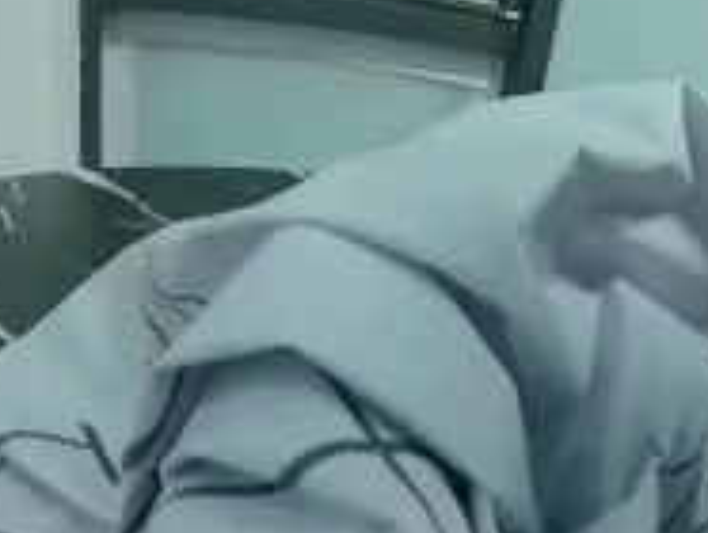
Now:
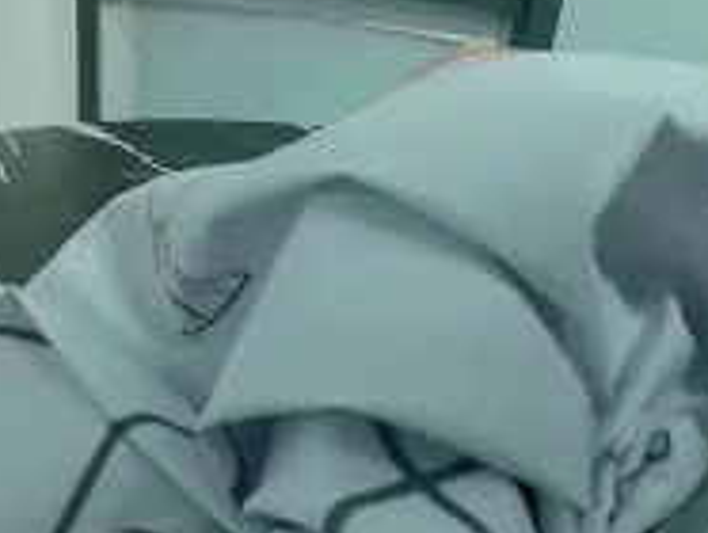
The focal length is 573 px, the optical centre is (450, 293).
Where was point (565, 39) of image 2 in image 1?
[556, 77]
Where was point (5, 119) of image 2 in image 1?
[9, 164]
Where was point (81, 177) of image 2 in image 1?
[83, 225]
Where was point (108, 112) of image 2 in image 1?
[109, 158]
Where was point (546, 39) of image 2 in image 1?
[537, 77]
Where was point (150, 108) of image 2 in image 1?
[150, 154]
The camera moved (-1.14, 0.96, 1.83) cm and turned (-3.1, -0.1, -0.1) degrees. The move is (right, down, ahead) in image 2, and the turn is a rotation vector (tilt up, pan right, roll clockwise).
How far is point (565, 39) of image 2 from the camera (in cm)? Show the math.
Same point in image 1: (556, 77)
Lens distortion: too large to triangulate
Depth by eye ≈ 130.2 cm
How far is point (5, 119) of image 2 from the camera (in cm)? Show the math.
Same point in image 1: (9, 164)
Lens distortion: too large to triangulate
Depth by eye ≈ 64.4 cm
